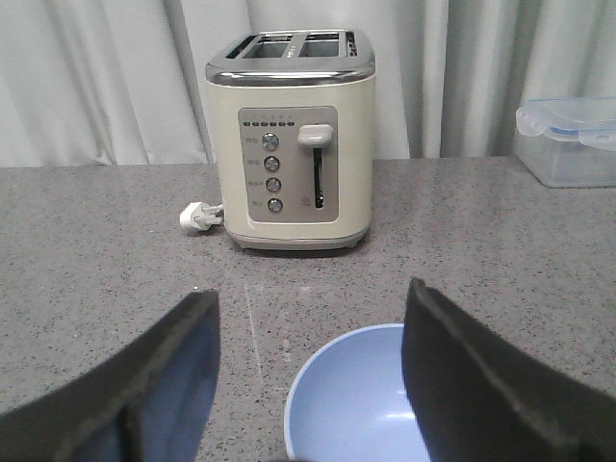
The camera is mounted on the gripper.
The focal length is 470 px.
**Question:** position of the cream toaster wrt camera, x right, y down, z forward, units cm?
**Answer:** -1.5, -8.9, 38.4

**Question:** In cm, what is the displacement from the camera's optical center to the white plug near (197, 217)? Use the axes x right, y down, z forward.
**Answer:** -11.7, 0.8, 50.0

